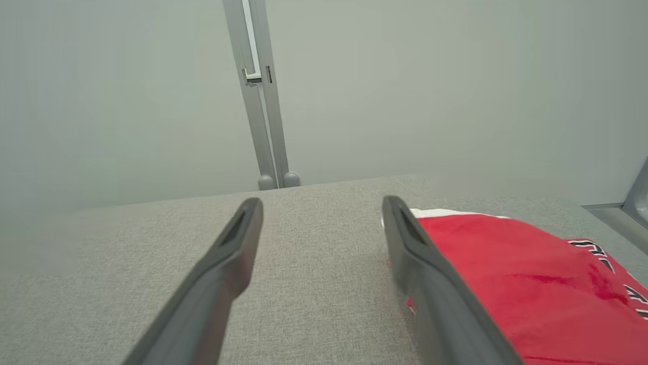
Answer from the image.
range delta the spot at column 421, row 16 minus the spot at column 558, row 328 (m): 0.444
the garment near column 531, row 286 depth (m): 0.213
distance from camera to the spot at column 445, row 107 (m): 0.719
